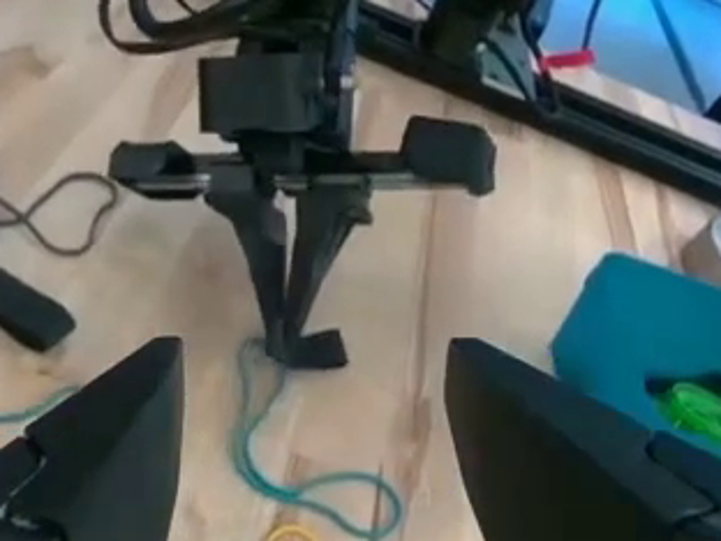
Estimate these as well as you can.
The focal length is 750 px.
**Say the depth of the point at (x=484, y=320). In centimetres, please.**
roughly 47 centimetres

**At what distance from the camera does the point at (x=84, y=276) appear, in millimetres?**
roughly 371 millimetres

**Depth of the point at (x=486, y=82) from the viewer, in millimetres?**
roughly 663 millimetres

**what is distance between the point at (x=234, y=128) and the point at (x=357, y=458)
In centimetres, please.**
roughly 16 centimetres

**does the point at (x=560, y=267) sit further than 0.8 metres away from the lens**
no

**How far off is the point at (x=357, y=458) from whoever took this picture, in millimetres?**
roughly 362 millimetres

